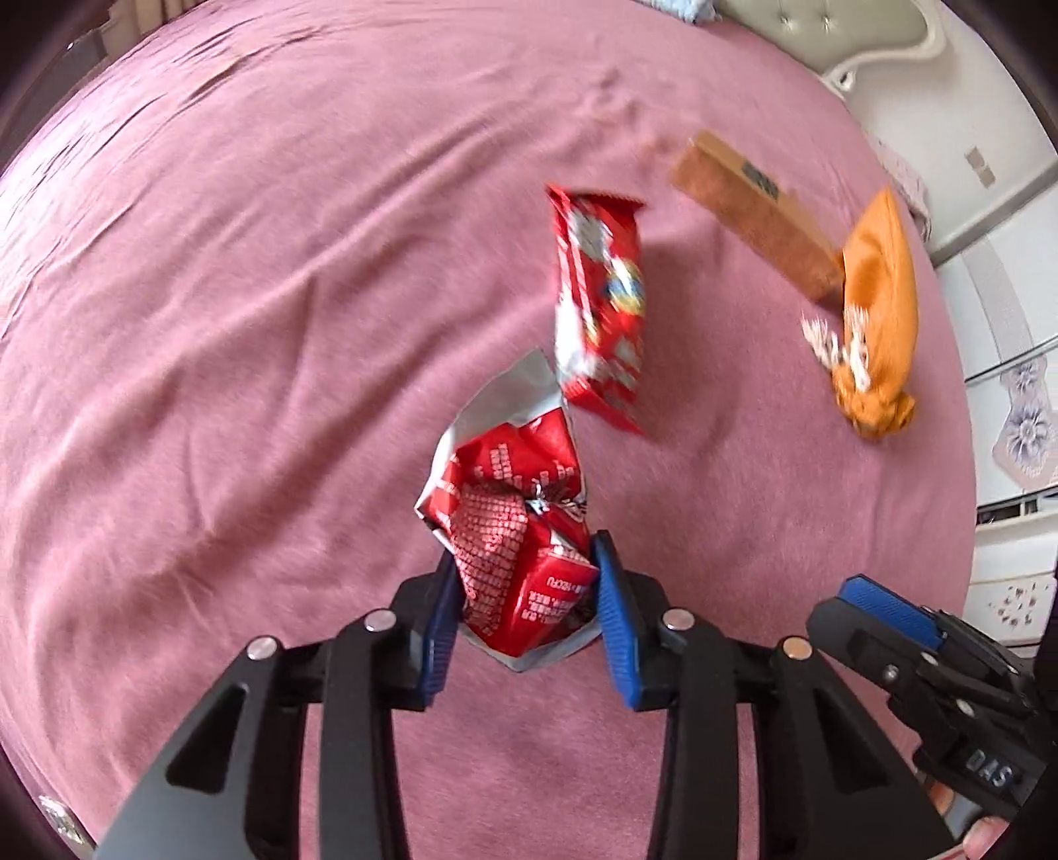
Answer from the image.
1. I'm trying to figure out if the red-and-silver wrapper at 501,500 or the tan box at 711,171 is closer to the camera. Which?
The red-and-silver wrapper
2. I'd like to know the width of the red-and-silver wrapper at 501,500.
Approximately 4 centimeters
